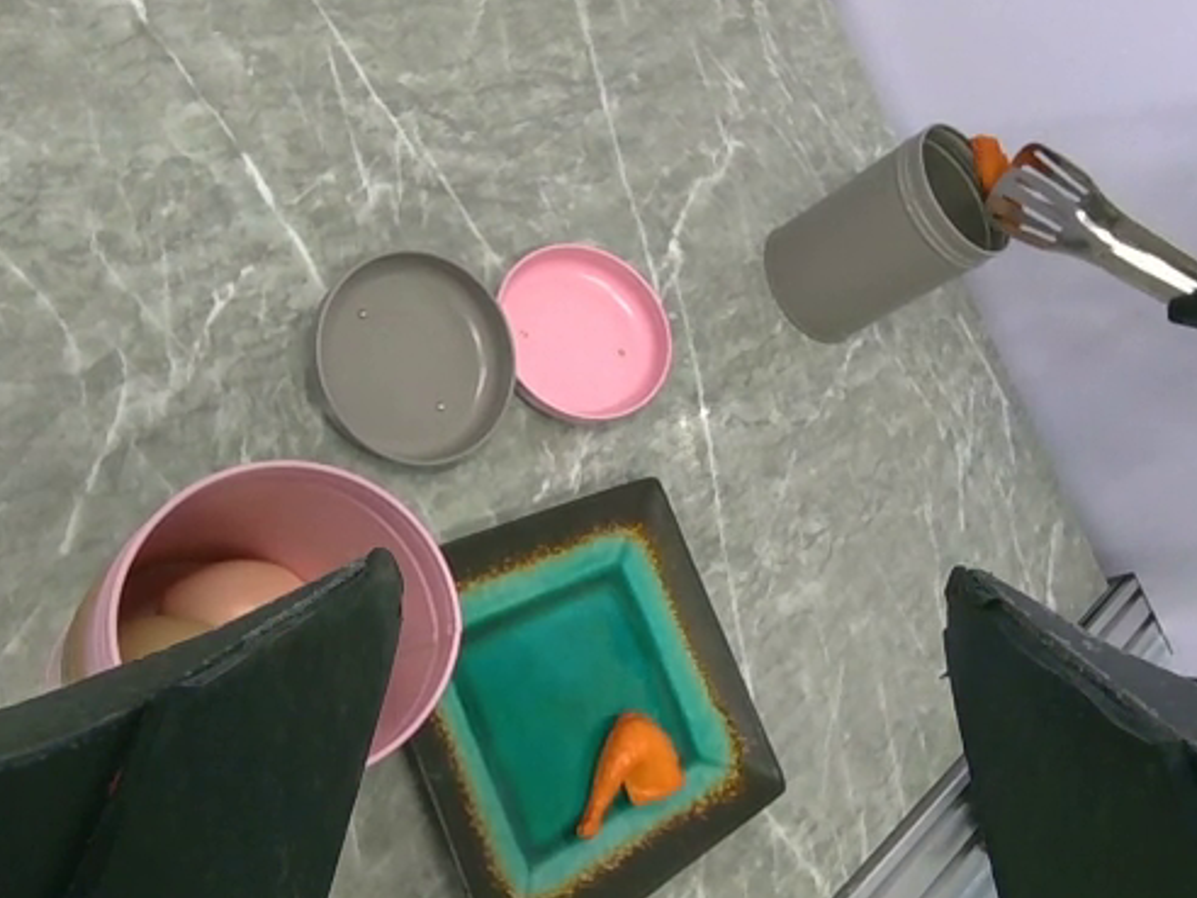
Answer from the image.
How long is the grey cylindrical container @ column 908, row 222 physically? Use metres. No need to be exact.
My estimate is 0.17 m.

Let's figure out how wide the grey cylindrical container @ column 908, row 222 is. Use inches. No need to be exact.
Looks like 4 in.

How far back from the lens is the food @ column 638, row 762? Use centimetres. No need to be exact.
The camera is 51 cm from the food @ column 638, row 762.

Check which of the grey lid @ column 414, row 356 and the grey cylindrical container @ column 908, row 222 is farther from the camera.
The grey cylindrical container is farther.

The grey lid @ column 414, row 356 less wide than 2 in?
no

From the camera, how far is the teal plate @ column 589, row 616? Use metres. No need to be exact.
Roughly 0.54 m from the viewpoint.

